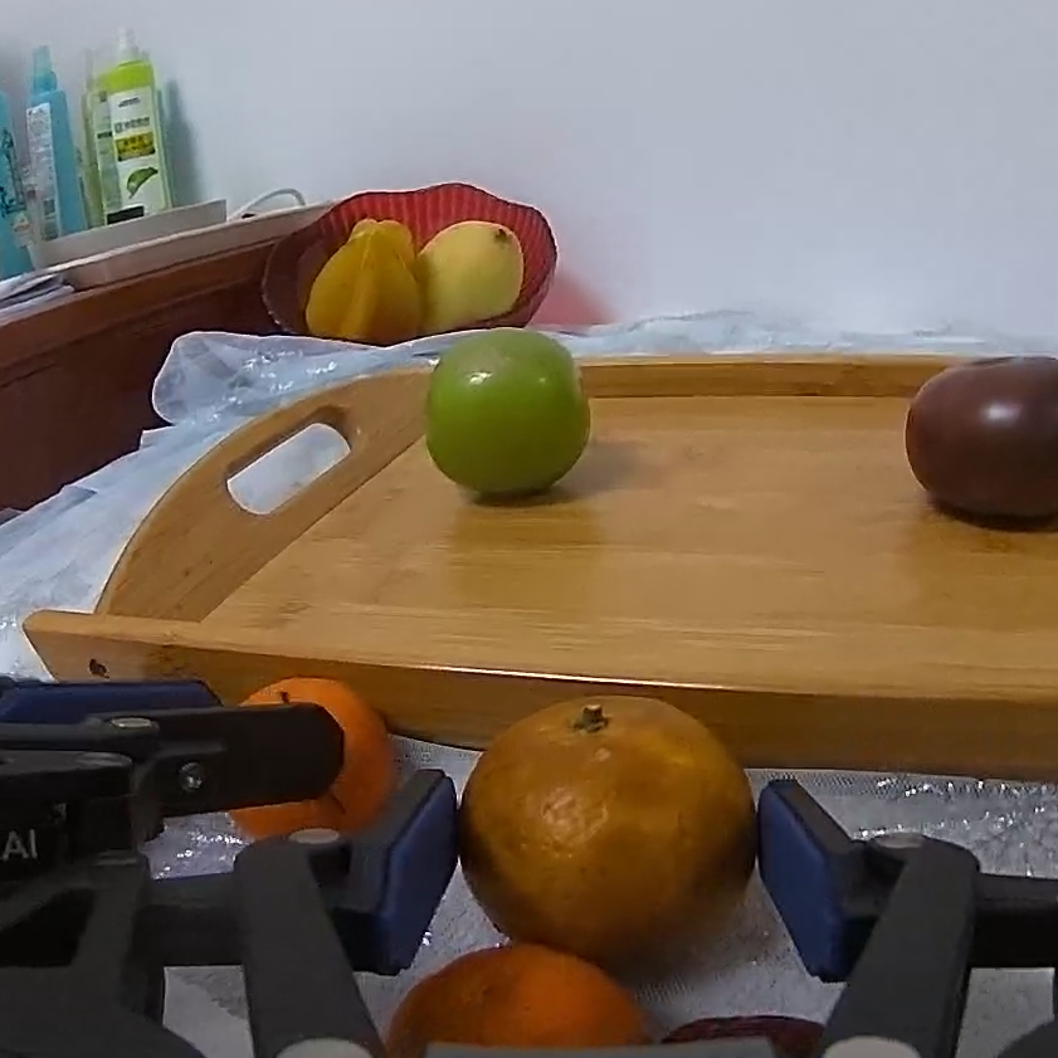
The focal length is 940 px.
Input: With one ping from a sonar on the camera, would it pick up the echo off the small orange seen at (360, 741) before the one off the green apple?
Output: yes
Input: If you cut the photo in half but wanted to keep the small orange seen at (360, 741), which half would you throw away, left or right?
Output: right
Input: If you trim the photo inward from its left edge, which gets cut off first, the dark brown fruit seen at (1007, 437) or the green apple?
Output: the green apple
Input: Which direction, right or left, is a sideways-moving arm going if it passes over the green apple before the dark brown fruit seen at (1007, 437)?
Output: right
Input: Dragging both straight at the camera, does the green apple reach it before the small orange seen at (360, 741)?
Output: no
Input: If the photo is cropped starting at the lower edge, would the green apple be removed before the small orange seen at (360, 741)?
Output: no
